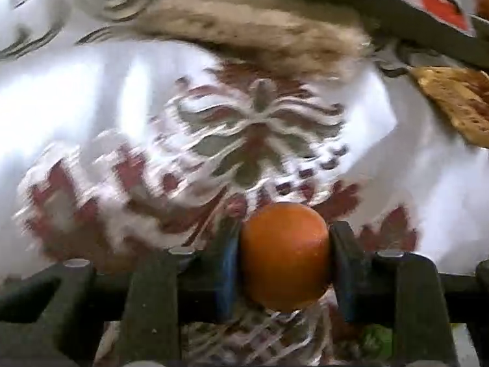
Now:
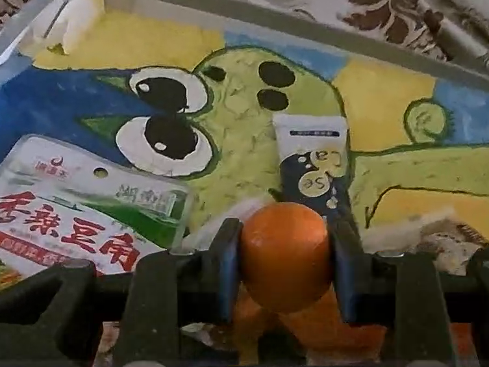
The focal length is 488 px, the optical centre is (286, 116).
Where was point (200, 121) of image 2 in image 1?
out of view
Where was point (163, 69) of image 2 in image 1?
out of view
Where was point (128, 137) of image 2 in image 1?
out of view
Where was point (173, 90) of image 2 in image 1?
out of view
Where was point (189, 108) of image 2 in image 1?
out of view
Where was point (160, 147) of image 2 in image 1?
out of view
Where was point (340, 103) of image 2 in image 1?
out of view
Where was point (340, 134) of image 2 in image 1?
out of view
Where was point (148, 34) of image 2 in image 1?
out of view
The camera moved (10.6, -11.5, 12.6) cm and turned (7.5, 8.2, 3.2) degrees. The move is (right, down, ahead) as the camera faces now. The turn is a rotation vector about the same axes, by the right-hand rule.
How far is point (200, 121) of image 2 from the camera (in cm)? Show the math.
Same point in image 1: out of view, so can't triangulate
Depth by eye ≈ 28.6 cm
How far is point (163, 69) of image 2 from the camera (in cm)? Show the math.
Same point in image 1: out of view, so can't triangulate
Depth by eye ≈ 31.0 cm
